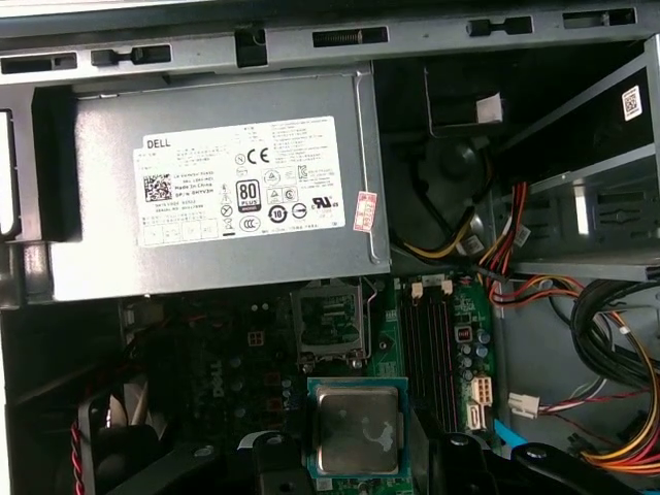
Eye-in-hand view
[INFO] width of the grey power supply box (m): 0.080
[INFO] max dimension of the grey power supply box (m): 0.115
